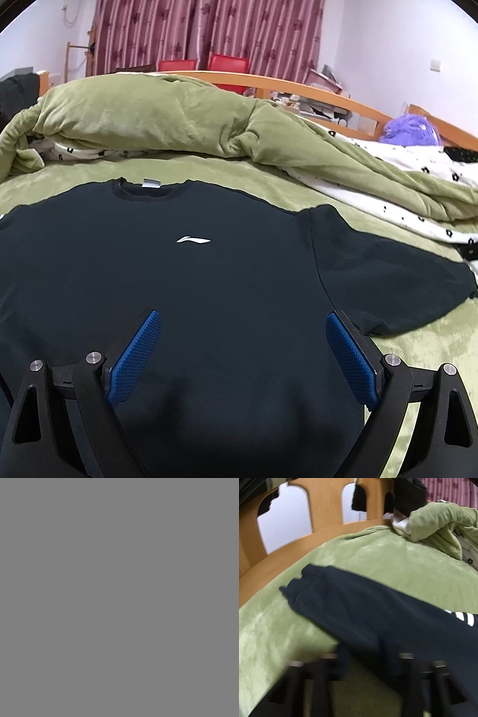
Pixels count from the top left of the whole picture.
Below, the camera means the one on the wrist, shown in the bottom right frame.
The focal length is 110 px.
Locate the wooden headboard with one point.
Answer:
(324,505)

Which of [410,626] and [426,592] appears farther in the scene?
[426,592]

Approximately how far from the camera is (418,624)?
10.8cm

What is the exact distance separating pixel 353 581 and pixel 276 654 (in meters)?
0.145

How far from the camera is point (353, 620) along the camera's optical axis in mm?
121

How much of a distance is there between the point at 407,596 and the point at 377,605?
0.047m

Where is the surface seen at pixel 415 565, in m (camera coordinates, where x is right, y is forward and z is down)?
(0.126, 0.225, -0.076)

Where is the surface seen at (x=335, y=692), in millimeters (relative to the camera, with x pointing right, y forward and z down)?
(-23, 75, 87)

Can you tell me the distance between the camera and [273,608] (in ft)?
0.475

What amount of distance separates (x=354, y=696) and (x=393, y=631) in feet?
0.253

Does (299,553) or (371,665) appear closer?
(371,665)

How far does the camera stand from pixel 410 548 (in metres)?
0.295

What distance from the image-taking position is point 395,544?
30.0cm

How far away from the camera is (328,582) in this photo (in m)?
0.160

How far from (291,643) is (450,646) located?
18.5 cm

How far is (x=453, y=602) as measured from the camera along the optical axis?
0.145 meters

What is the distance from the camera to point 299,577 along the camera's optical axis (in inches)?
8.06

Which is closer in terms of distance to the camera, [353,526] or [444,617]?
[444,617]
